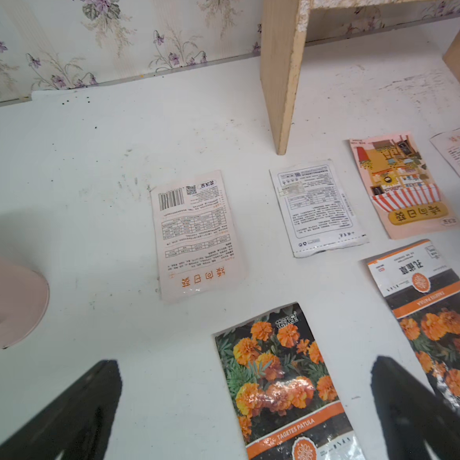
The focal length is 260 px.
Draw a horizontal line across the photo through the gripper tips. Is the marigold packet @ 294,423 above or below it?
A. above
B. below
B
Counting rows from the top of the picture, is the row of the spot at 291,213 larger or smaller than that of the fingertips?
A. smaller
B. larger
A
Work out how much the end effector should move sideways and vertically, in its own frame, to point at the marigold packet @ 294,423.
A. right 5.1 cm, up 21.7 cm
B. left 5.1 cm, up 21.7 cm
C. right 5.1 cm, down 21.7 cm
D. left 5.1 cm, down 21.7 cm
C
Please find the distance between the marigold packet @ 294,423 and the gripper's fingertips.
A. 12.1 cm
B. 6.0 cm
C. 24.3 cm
C
